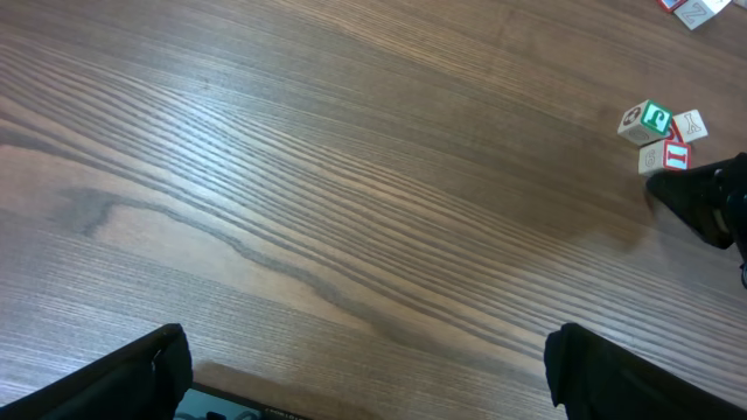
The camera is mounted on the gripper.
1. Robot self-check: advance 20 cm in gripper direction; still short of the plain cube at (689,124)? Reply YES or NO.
YES
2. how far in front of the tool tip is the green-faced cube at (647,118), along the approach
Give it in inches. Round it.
Around 12 in
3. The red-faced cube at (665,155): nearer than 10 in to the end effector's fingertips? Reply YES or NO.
NO
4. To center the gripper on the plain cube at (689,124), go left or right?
Right
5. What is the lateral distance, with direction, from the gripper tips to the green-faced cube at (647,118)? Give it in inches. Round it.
10 in right
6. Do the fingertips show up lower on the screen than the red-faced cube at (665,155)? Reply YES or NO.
YES
